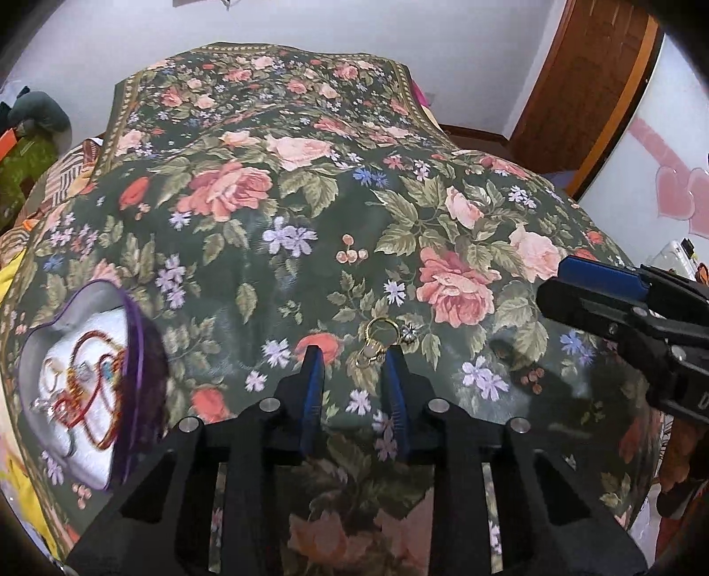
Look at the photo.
Prompt: which of the point at <173, 343> and the point at <296, 482> does the camera see from farther away
Response: point at <173, 343>

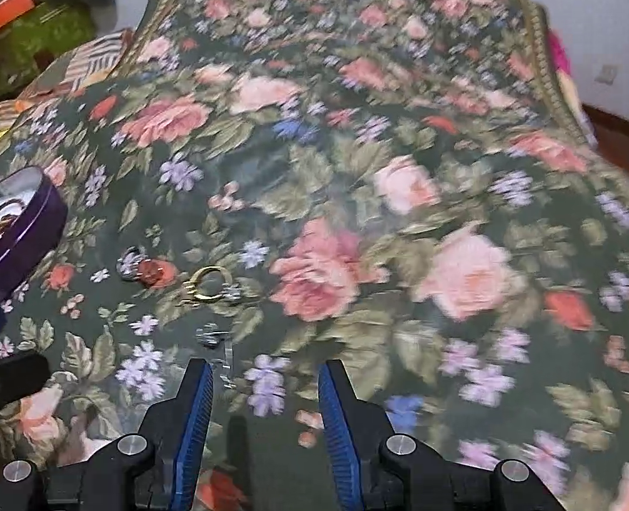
Prompt: which of the point at <347, 259> and the point at <561, 98> does the camera see from farther away
Response: point at <561, 98>

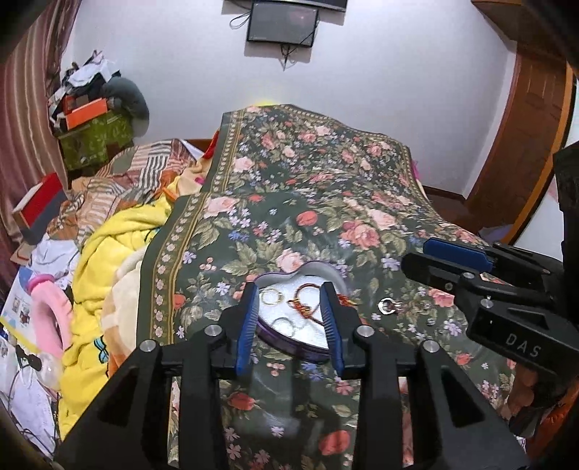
Prompt: which of the point at <163, 204> and the point at <205, 252> does the camera see from farther away
Response: point at <163, 204>

